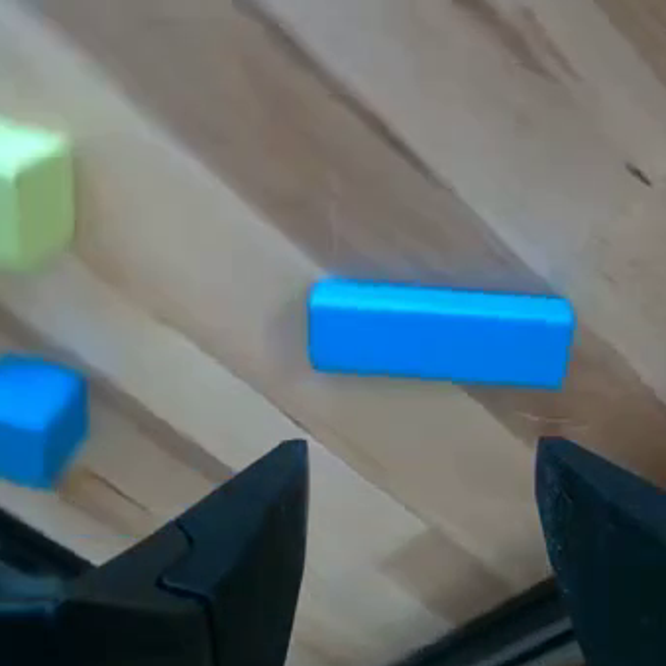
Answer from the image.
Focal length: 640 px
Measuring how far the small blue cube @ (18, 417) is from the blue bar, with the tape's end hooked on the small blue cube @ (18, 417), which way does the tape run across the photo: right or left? right
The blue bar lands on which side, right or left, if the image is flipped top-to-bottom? right
